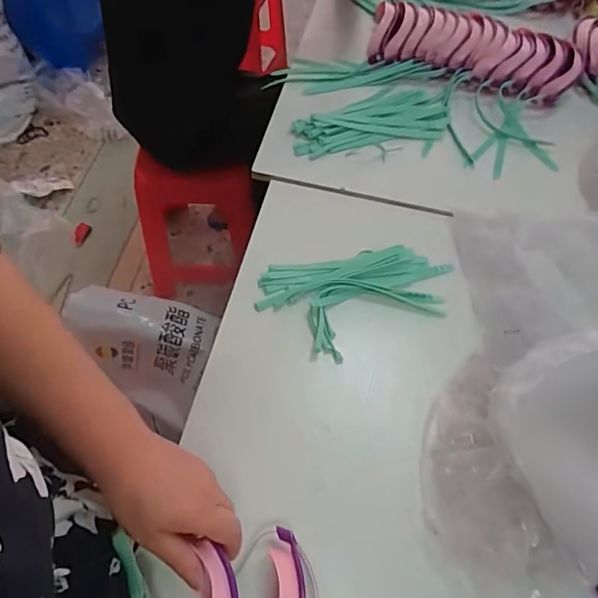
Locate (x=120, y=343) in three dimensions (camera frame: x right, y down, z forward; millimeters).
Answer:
(-391, 98, 1028)

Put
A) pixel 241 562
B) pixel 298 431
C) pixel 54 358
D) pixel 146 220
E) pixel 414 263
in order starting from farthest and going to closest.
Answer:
1. pixel 146 220
2. pixel 414 263
3. pixel 298 431
4. pixel 241 562
5. pixel 54 358

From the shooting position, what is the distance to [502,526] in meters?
0.46

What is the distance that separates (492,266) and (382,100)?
0.35 m

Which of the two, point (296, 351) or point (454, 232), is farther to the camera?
point (454, 232)

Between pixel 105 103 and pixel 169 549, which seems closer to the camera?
pixel 169 549

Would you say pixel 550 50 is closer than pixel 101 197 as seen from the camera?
Yes

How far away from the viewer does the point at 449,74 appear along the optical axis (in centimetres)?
81.3

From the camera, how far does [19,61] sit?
167.7 centimetres

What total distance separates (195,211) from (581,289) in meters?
0.97

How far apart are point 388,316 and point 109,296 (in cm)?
67.1

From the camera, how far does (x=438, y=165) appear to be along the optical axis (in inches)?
28.93

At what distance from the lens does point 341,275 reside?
2.021ft

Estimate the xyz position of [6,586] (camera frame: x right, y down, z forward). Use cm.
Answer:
(-14.4, 14.2, 22.9)

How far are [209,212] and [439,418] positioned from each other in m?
0.93

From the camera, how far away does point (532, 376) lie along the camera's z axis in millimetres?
484

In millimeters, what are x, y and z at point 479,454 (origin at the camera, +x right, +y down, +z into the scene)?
(185, 159, 484)

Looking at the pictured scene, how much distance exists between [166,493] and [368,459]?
9.89 inches

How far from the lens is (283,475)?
519 millimetres

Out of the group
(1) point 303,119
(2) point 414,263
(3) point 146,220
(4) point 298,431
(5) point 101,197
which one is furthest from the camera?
(5) point 101,197

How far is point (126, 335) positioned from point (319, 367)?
0.60 metres

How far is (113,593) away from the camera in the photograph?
0.37 meters

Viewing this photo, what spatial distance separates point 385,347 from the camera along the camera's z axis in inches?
22.85
